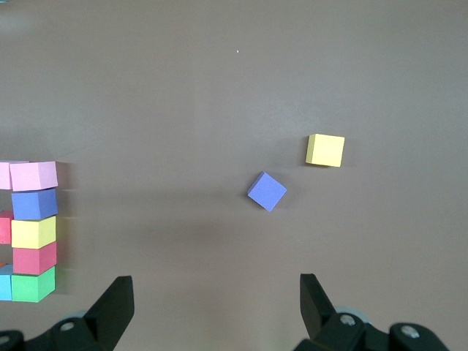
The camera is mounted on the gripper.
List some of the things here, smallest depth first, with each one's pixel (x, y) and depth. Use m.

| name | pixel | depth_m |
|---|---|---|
| yellow cube | [322, 149] | 0.582 |
| blue cube | [265, 191] | 0.595 |
| pink cube | [31, 176] | 0.606 |
| pink cube | [5, 176] | 0.608 |
| blue cube | [40, 205] | 0.617 |
| yellow cube | [25, 234] | 0.619 |
| pink cube | [25, 261] | 0.626 |
| green cube | [25, 288] | 0.630 |
| pink cube | [6, 216] | 0.636 |

